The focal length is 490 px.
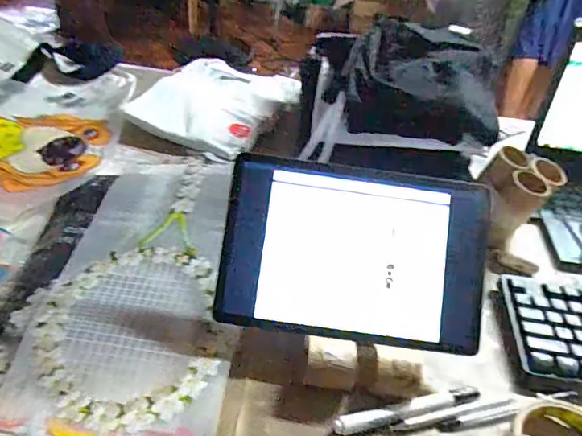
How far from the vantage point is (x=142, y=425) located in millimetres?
409

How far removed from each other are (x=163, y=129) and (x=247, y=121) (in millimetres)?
139

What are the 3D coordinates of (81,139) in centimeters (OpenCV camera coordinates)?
(-31.3, -11.7, 72.2)

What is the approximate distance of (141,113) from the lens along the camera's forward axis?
771 mm

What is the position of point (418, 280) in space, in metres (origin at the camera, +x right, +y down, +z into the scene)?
(0.121, 0.059, 0.467)

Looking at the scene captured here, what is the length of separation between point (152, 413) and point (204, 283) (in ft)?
0.47

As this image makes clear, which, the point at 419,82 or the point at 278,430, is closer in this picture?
the point at 278,430

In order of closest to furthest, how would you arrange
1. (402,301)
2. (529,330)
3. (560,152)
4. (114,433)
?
(114,433), (402,301), (529,330), (560,152)

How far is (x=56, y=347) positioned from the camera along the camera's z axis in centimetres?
44.2

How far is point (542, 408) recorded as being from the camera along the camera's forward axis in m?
0.46

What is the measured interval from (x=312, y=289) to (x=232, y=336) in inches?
3.50

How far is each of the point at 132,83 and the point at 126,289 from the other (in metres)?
0.49

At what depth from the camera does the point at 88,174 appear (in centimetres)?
66.5

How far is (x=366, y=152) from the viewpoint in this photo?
60.4cm

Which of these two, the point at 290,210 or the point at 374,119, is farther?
the point at 374,119

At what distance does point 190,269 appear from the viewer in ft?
1.73

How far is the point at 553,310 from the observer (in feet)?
1.77

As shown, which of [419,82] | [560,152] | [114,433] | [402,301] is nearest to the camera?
[114,433]

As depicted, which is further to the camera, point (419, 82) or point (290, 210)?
point (419, 82)

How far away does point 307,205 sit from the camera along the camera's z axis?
485 mm

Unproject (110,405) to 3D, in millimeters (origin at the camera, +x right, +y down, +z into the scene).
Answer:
(-154, 161, 414)

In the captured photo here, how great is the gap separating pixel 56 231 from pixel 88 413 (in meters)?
0.25

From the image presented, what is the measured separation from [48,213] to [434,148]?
48.2 centimetres
